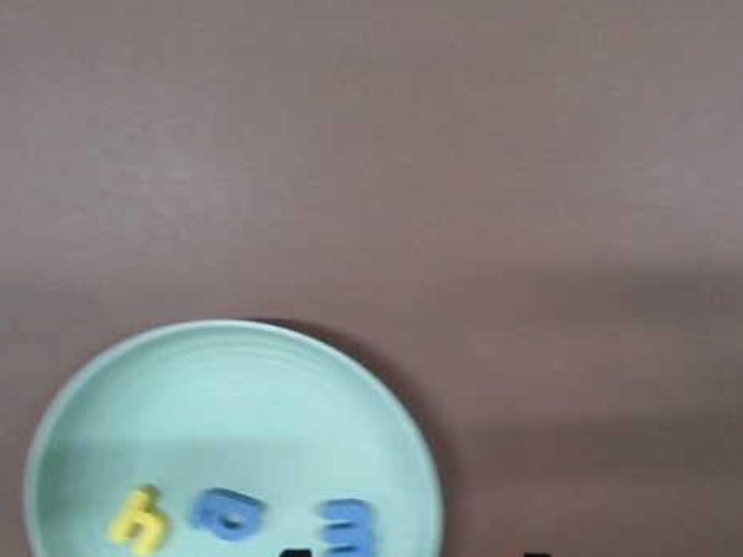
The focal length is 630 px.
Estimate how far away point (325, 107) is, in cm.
29.5
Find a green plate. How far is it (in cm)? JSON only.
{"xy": [267, 445], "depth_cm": 32.4}
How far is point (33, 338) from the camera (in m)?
0.311
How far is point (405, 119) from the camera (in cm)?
29.8
